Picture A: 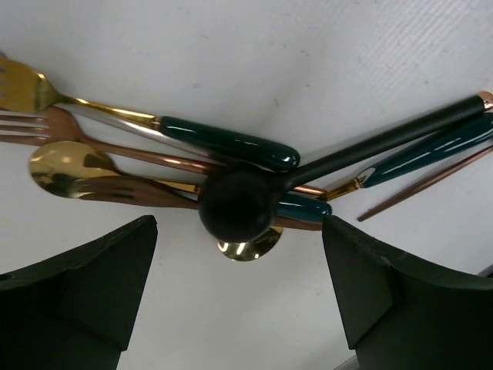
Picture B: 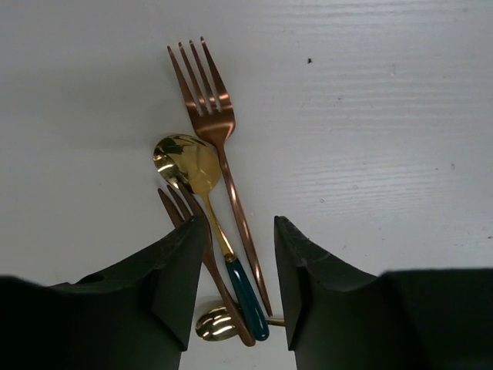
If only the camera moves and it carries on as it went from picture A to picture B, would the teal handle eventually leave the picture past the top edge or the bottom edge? The bottom edge.
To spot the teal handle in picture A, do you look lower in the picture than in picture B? No.
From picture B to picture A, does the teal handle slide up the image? Yes.
